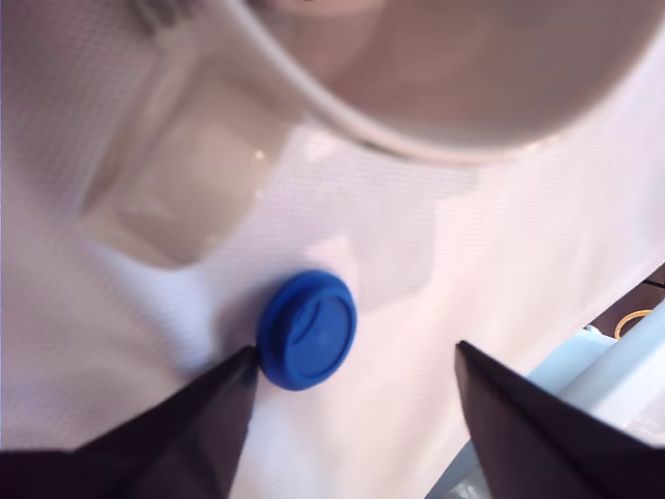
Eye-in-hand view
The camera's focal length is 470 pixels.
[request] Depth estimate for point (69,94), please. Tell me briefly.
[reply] Estimated at 91 millimetres.
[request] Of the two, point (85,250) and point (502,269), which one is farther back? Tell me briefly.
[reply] The farther one is point (502,269).
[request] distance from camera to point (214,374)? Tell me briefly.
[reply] Close to 111 millimetres.
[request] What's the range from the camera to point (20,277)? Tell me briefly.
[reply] Around 97 millimetres.
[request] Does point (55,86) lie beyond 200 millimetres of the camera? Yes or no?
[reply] No
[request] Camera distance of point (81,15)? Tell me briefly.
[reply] It's 89 millimetres away.
